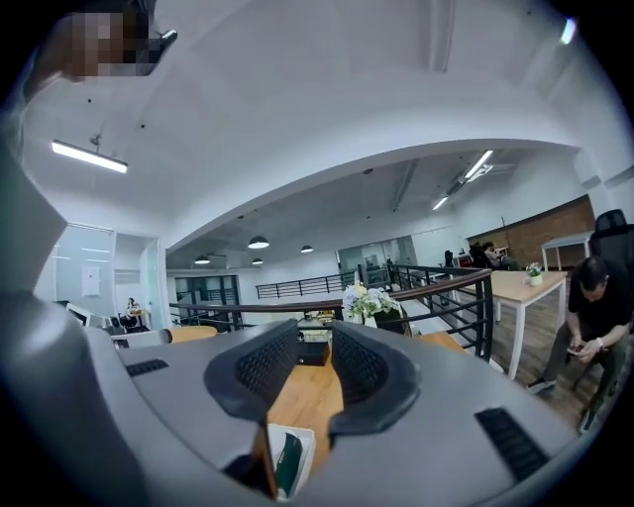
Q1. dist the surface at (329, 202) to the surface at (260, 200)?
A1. roughly 3.61 metres

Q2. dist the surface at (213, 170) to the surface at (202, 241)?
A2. roughly 4.62 metres

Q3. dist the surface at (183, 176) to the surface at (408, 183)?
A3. roughly 5.80 metres

